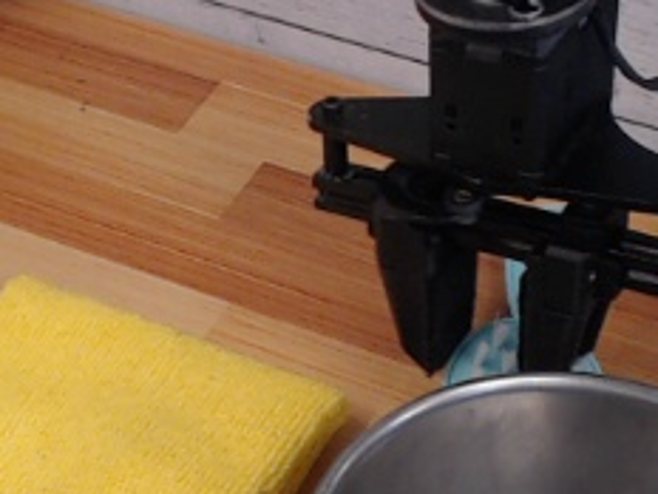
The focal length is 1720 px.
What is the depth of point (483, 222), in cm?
42.0
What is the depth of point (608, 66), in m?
0.417
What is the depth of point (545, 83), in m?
0.380
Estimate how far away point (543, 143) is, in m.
0.390
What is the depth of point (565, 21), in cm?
36.8
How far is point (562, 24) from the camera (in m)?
0.368
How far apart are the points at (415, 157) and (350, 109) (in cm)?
2.6
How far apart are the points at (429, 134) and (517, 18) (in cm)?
5.4
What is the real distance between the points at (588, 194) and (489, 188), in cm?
2.3
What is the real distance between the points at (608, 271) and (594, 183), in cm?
2.4
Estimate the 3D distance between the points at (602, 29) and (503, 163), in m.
0.041
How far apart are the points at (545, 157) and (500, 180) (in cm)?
1.2
